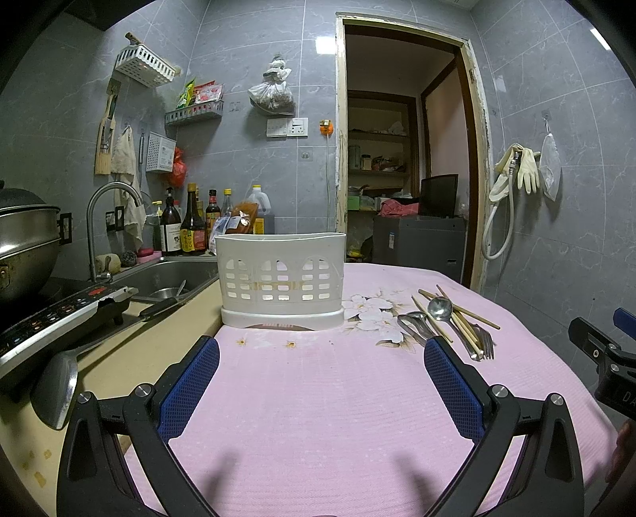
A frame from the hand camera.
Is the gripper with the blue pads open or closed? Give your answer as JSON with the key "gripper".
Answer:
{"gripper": "open"}
What's the distance from my viewpoint to the spot at (350, 156) (centimetres)? Leave out the unit.
Answer:
210.9
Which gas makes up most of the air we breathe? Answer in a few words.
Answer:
Nitrogen gas
how much further is the sink at (167, 278) than the spot at (284, 381) from the cam
Use centimetres. Leave out the unit.
Answer:
51.6
When you look at this picture and think about how far things are from the camera, which would you say is nearer, the pink tablecloth at (318, 398) or the white slotted utensil holder at (281, 275)?
Answer:
pink tablecloth
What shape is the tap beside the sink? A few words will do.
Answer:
A tall, curved arch
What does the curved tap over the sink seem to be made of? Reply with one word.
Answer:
Metal
Kindly provide the distance between the sink at (167, 278) and the spot at (175, 381). Use centimetres. Leave out the unit.
Answer:
82.3
